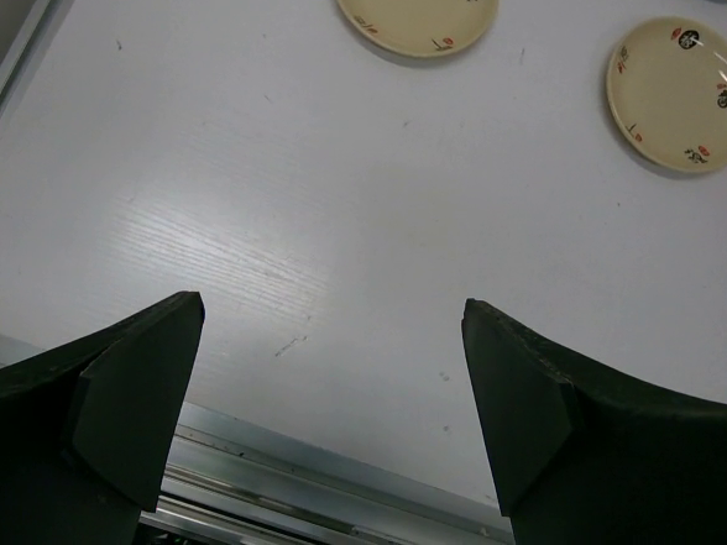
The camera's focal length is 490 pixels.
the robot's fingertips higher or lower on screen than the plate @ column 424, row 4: Lower
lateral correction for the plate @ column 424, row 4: Right
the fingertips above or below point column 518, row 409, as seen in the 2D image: Above
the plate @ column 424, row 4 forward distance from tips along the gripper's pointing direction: 0.36 metres
